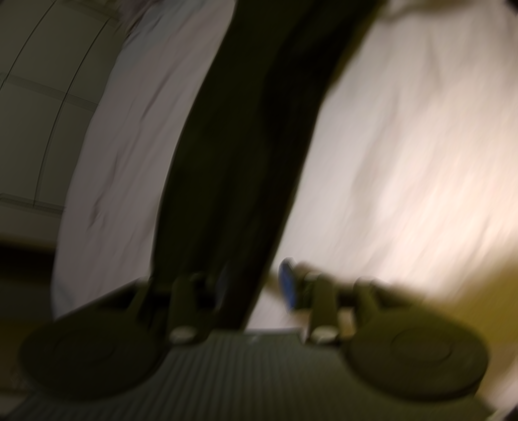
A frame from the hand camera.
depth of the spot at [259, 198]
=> roughly 18.8 centimeters
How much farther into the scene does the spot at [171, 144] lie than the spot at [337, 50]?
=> roughly 16.1 centimeters
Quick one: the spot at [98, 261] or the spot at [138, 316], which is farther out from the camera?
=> the spot at [98, 261]
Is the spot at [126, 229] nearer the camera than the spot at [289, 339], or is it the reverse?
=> the spot at [289, 339]
